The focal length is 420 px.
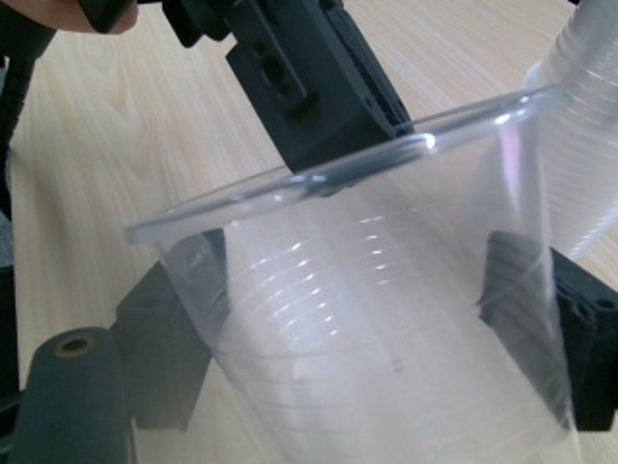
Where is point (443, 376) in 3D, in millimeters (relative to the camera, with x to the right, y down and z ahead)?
(22, 24, 69)

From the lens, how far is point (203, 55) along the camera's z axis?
360 millimetres

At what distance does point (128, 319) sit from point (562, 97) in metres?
0.18

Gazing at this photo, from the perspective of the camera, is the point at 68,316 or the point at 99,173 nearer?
the point at 68,316

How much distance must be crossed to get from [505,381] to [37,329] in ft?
0.67

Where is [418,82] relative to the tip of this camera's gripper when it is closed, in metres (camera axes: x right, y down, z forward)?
(0.081, -0.136, 0.241)

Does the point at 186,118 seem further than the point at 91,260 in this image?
Yes

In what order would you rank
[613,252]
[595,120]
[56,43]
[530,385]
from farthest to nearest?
[56,43], [613,252], [595,120], [530,385]

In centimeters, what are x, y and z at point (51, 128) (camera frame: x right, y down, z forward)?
(-17.5, -7.0, 28.6)

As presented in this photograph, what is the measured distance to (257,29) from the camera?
8.7 centimetres

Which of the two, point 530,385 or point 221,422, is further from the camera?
point 221,422

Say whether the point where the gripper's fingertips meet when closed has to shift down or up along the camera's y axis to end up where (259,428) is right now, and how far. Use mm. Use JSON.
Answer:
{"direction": "down", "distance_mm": 72}

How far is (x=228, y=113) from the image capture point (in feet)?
1.01

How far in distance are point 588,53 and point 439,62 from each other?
0.777ft

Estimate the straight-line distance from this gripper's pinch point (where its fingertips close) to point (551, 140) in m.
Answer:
0.12

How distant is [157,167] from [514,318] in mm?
244

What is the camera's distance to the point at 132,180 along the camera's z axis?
25.9 centimetres

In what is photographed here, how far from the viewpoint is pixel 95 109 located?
11.89 inches

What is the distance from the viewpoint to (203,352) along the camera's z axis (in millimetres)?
80

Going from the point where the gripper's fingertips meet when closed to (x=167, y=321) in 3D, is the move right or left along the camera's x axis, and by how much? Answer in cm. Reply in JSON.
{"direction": "left", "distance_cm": 3.7}

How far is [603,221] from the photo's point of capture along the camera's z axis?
0.19 meters

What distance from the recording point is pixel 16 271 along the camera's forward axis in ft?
0.70

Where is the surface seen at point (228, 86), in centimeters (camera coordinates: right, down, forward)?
(-6.3, -11.5, 33.1)

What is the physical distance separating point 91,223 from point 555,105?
0.24m

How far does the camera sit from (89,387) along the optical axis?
0.06 m

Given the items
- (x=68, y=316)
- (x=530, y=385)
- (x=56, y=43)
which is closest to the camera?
(x=530, y=385)
